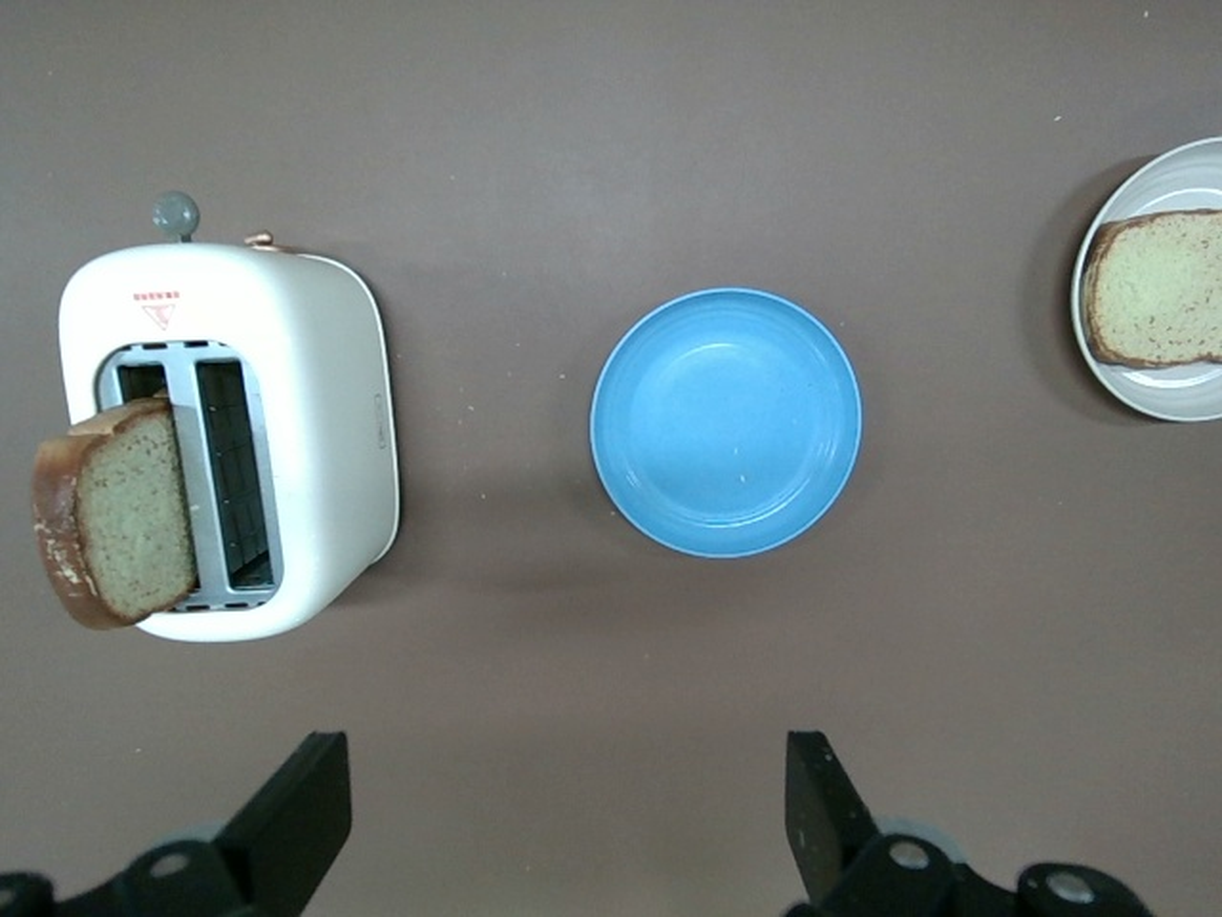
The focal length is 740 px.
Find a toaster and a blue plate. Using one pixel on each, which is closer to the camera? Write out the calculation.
Toaster: pixel (260, 339), depth ≈ 38.9 cm
Blue plate: pixel (728, 402), depth ≈ 55.4 cm
Compare the depths: 38.9 < 55.4
Closer: toaster
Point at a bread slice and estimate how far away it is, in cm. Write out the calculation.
Position in the image: (111, 524)
Opposite edges: (94, 416), (129, 624)
Apparent size = √((129 - 94)² + (624 - 416)²) = 211 px
Physical size ≈ 10.4 cm
Depth = focal length × physical size / apparent size = 740 × 10.4 / 211 = 36.5 cm
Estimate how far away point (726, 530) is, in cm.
56.8
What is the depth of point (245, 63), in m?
0.507
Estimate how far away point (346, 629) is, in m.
0.591
